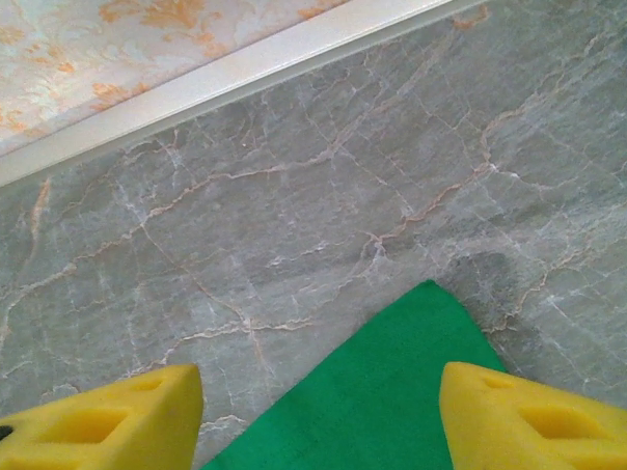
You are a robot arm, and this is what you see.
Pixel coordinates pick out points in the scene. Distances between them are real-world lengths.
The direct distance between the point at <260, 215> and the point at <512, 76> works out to 11.9 cm.
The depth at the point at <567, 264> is 14.1 cm.
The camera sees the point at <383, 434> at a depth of 15.5 cm.
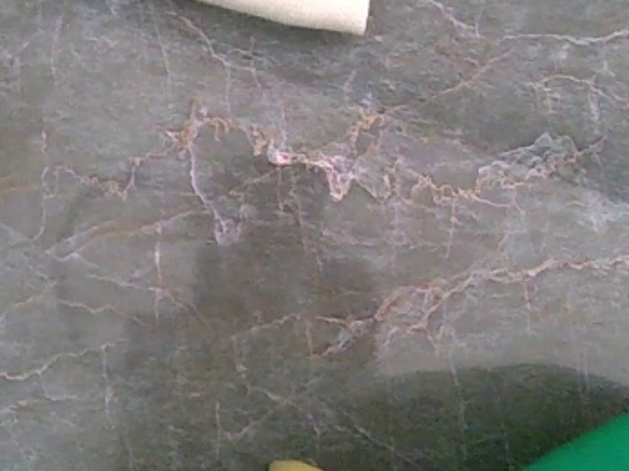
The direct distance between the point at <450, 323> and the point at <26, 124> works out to 9.6 cm.
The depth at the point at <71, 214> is 14.3 cm.
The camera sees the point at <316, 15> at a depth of 13.5 cm.
